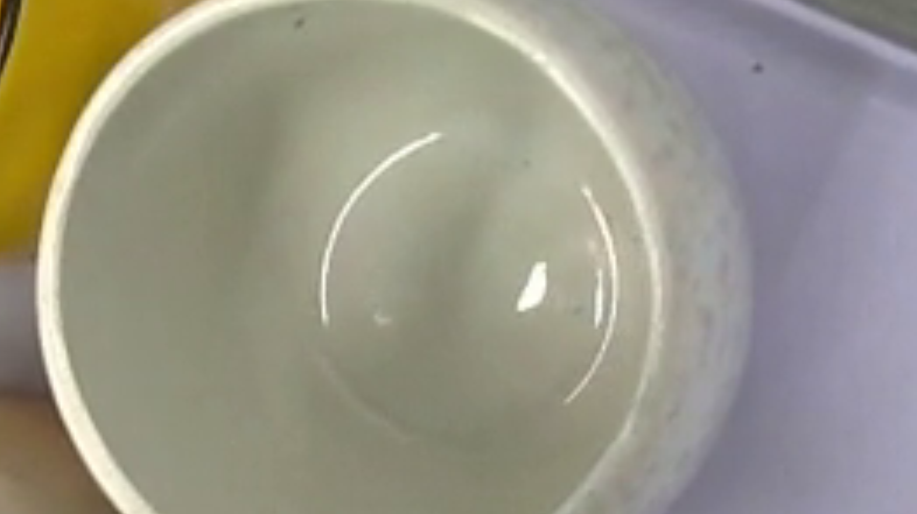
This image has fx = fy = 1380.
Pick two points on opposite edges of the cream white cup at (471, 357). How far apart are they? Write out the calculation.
True size ≈ 8.6 cm
Opposite edges: (80, 449), (748, 292)
Size in pixels = √((748 − 80)² + (449 − 292)²) = 686 px
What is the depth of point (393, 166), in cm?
24.5
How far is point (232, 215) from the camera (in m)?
0.208
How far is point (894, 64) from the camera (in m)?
0.232
